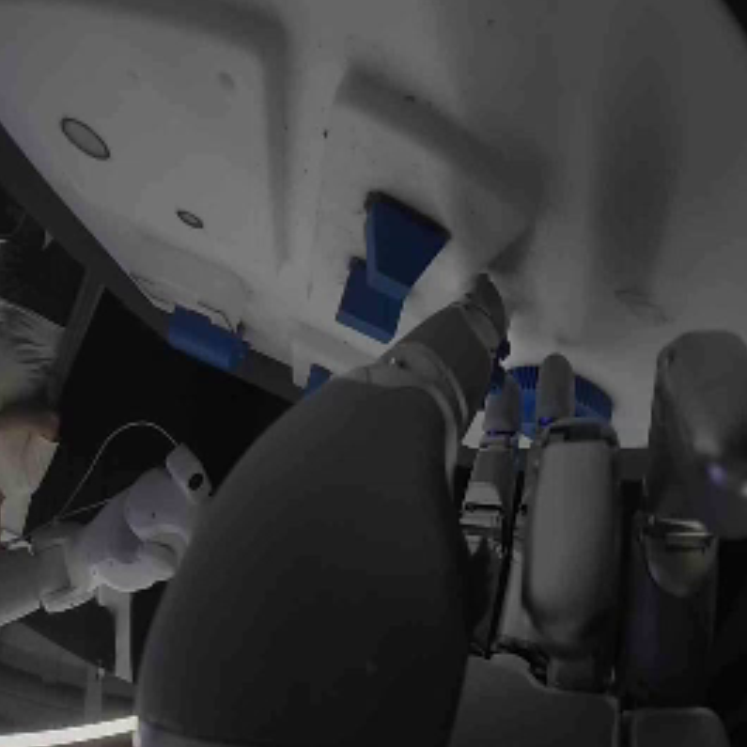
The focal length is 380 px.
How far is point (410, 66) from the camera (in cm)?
6.2
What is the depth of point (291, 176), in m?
0.103
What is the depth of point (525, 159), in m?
0.073
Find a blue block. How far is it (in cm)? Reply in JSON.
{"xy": [362, 308], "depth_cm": 12.1}
